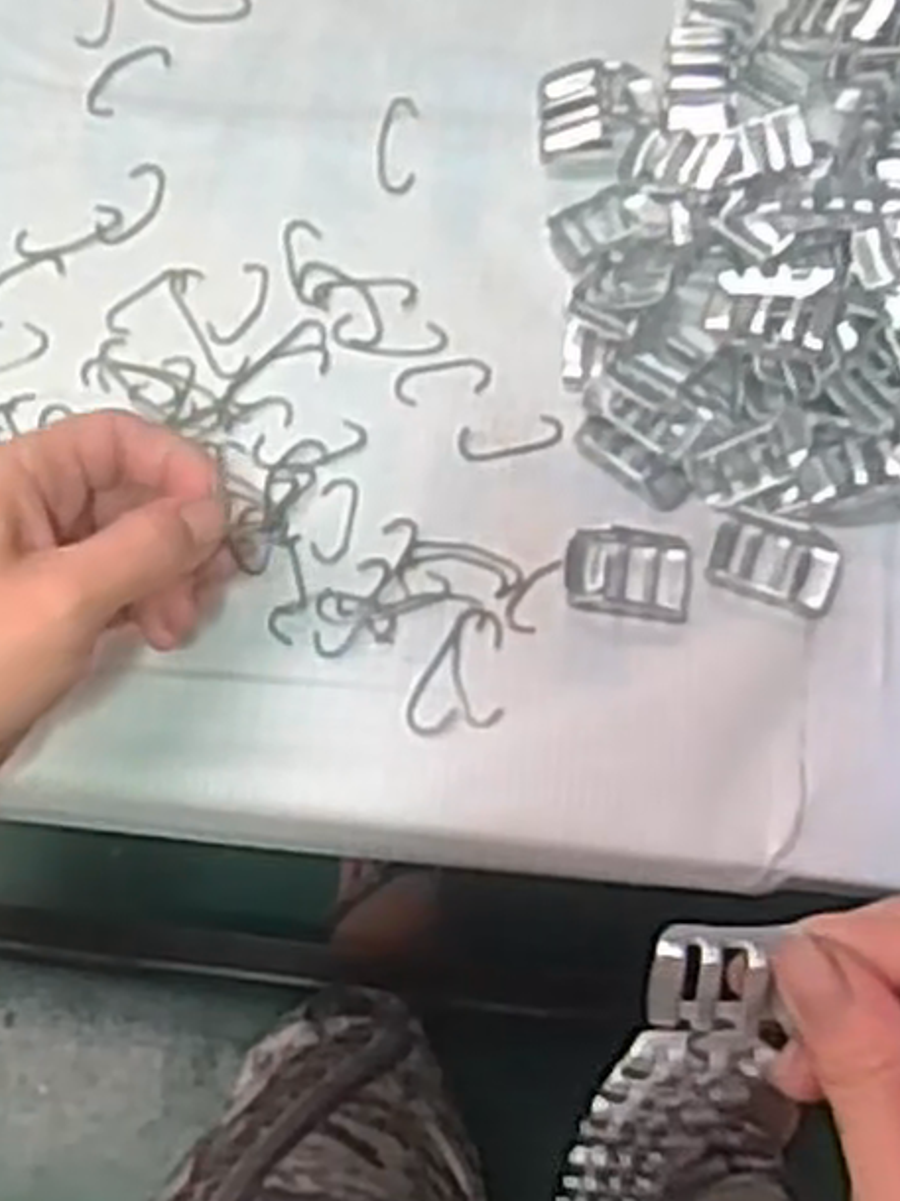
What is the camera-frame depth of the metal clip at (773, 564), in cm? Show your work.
Opposite edges: (713, 539), (839, 582)
Physical size across the line of sight: about 4.1 cm
Size in the image = sqrt((839 - 713)^2 + (582 - 539)^2) = 133 px
Focal length: about 1510 px
Distance from the camera = focal length * physical size / size in the image = 1510 * 4.1 / 133 = 46.5 cm
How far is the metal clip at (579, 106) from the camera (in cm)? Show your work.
Opposite edges: (576, 61), (576, 160)
Physical size across the line of sight: about 3.4 cm
Size in the image = 160 - 61 = 99 px
Distance from the camera = focal length * physical size / size in the image = 1510 * 3.4 / 99 = 51.9 cm
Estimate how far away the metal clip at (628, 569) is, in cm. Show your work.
Opposite edges: (563, 574), (692, 574)
Physical size across the line of sight: about 3.9 cm
Size in the image = 692 - 563 = 129 px
Distance from the camera = focal length * physical size / size in the image = 1510 * 3.9 / 129 = 45.7 cm
